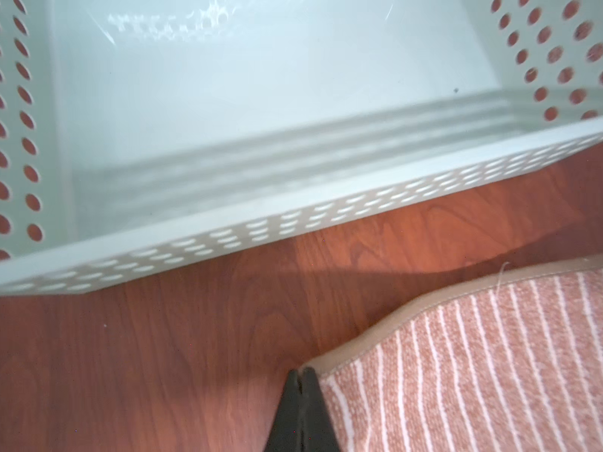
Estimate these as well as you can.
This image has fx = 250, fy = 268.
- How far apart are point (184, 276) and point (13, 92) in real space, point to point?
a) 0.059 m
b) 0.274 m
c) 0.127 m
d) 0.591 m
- c)
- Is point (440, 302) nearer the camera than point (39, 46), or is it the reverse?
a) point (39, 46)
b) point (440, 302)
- b)
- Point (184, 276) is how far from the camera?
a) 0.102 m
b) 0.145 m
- b)
